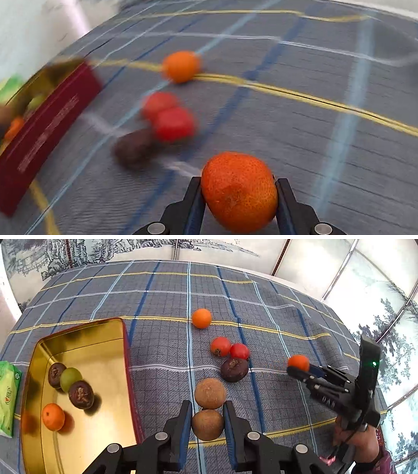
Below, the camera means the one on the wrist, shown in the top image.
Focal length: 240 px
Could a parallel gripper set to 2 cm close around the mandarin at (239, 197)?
No
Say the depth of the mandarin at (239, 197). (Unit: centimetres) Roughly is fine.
The camera is 9 cm from the mandarin at (239, 197).
